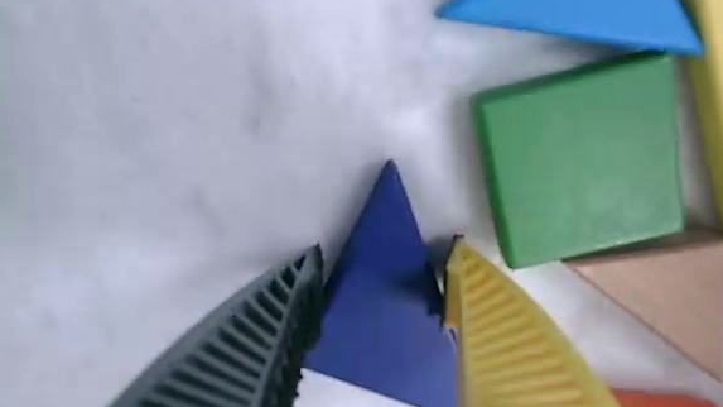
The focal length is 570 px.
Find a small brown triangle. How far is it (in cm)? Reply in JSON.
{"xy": [673, 285], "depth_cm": 11.3}
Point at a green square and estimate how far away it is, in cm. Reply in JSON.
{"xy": [578, 143], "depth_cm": 10.3}
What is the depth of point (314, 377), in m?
0.130
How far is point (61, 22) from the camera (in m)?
0.105
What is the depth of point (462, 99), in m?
0.110
